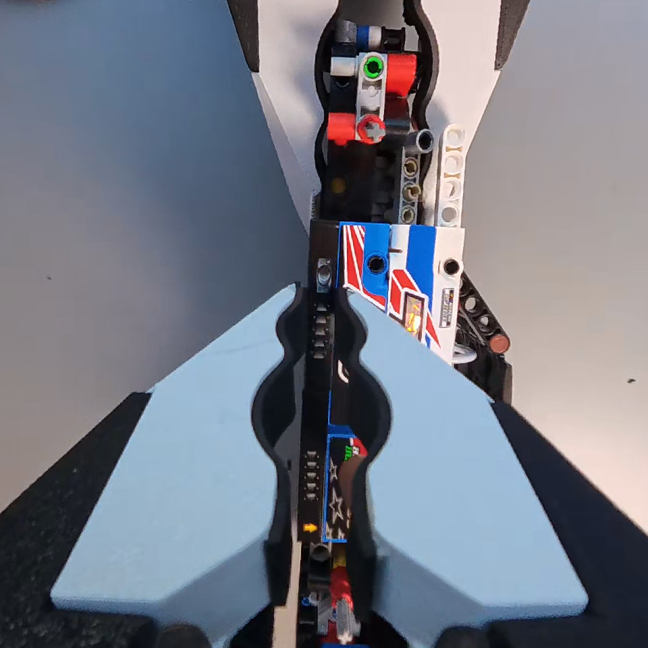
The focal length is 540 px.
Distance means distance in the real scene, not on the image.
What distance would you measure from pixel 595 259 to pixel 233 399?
0.235 metres

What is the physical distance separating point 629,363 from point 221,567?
0.271 m

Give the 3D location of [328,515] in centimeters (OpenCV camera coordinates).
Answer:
(0.1, 5.6, 15.6)

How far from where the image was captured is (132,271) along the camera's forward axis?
28.6 centimetres

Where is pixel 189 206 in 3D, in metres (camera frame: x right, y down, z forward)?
(-0.069, -0.058, 0.279)

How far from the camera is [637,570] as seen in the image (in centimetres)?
6.6

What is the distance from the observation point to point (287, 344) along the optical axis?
0.374 ft

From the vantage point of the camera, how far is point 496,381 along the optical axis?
0.606 ft

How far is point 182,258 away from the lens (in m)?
0.283

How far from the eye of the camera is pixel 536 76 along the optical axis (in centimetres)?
25.8

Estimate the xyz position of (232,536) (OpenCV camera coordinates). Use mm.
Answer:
(-12, 28, 70)

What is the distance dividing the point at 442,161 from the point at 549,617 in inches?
5.47

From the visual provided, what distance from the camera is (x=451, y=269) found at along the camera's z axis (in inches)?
6.57

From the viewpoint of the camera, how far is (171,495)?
2.98 inches

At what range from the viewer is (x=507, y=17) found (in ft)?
0.549
